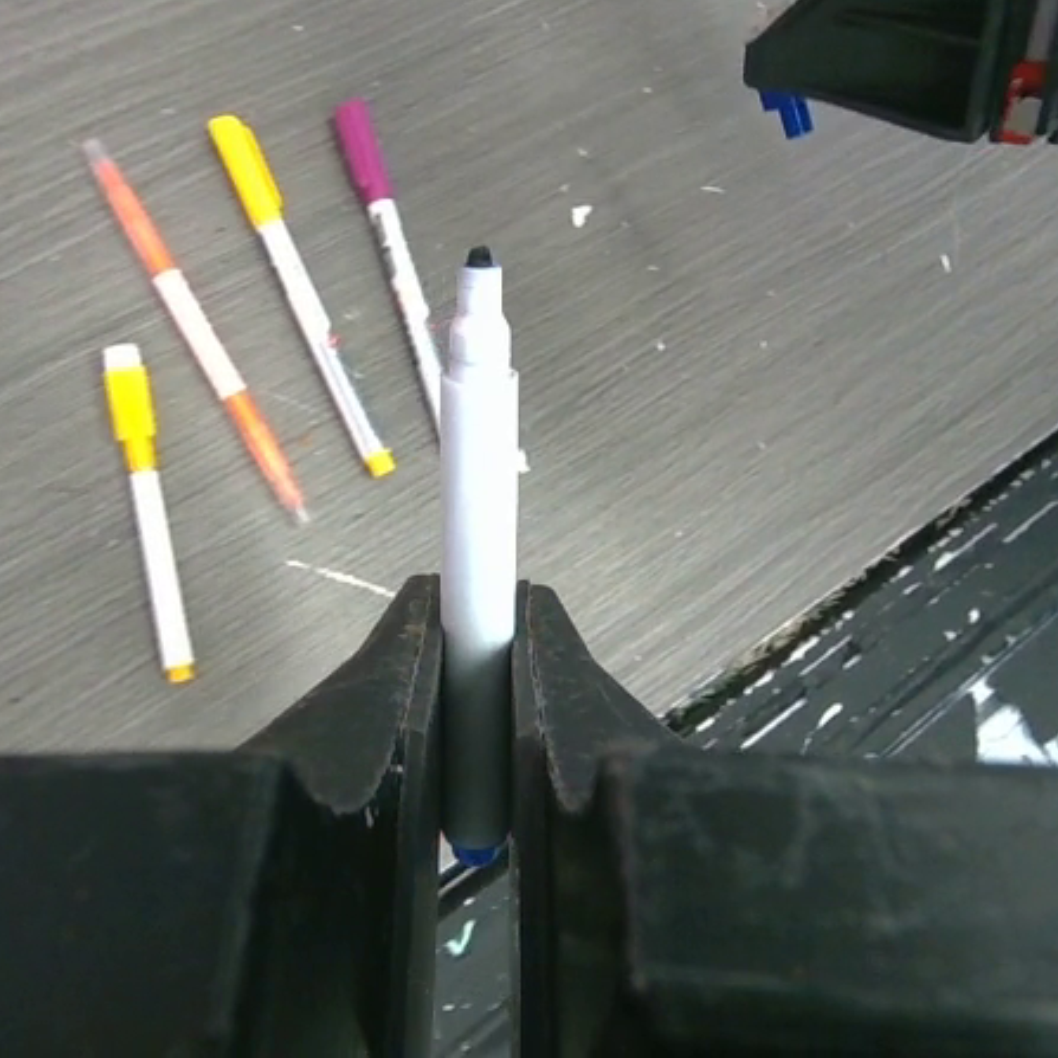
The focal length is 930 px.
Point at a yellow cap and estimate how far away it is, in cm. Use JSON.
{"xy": [237, 147], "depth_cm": 33.1}
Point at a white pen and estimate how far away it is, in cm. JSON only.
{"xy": [479, 384], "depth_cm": 10.1}
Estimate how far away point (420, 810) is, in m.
0.098
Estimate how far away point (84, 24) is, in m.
0.330
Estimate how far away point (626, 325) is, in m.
0.380
